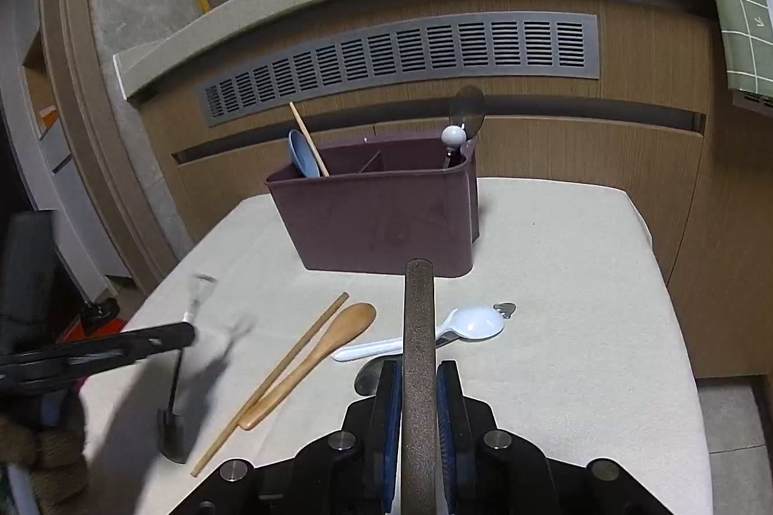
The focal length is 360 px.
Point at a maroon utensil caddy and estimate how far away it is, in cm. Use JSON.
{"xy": [381, 219], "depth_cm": 29.0}
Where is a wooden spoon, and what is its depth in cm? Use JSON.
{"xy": [329, 345], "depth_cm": 27.1}
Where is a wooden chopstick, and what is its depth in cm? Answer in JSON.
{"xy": [270, 381], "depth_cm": 25.3}
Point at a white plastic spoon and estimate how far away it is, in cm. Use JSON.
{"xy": [467, 325], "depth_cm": 25.9}
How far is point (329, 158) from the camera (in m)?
0.347
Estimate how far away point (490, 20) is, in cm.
31.6
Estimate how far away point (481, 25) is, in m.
0.322
